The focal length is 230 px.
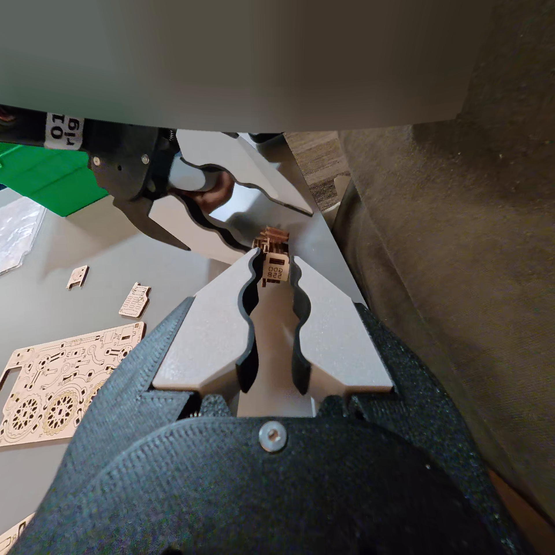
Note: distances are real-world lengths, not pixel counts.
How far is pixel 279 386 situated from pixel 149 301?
16.3 centimetres

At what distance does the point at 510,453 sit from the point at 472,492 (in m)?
0.076

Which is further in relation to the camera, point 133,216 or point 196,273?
point 196,273

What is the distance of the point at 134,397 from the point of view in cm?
6.1

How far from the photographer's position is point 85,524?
3.9 centimetres

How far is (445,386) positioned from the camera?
0.457 ft

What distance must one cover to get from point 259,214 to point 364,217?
117 millimetres

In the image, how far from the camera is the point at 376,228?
6.25 inches

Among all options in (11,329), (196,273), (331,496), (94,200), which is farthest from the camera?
(94,200)

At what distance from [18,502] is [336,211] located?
1.216ft

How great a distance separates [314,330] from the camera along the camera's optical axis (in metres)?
0.081

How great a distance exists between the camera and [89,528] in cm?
3.8

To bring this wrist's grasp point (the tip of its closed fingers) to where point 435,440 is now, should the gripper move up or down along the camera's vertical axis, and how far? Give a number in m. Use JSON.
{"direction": "down", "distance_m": 0.052}

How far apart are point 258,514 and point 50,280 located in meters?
0.399

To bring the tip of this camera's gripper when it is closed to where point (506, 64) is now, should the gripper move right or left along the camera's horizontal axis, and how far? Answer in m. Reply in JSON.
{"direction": "right", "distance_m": 0.075}

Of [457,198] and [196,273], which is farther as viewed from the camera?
[196,273]

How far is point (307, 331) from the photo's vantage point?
0.264ft

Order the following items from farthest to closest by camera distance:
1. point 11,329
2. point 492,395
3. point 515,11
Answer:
point 11,329
point 492,395
point 515,11

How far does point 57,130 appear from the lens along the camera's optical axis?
0.452 feet

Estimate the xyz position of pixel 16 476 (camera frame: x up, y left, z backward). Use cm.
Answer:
(-15.9, 20.9, -18.6)

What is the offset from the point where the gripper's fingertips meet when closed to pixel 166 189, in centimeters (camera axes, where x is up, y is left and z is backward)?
(5.2, 8.4, -2.3)

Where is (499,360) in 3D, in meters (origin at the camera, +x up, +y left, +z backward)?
(-0.032, -0.086, -0.090)

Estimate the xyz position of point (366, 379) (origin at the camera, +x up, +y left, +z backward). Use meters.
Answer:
(-0.029, -0.025, -0.066)

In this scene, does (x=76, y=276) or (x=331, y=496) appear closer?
(x=331, y=496)

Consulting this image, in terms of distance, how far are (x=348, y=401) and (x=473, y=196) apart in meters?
0.099

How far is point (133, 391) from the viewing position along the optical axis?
62 mm

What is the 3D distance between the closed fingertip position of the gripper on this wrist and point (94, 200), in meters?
0.390
